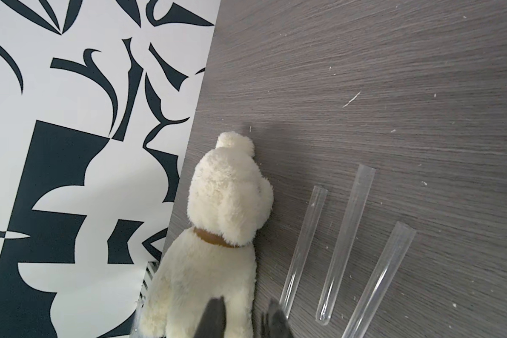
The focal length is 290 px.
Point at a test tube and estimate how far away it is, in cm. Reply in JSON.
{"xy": [363, 180], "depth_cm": 28.4}
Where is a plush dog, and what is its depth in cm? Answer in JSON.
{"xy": [207, 269], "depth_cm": 32.4}
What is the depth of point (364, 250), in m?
0.268
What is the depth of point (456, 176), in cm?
22.0
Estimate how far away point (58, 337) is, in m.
0.601
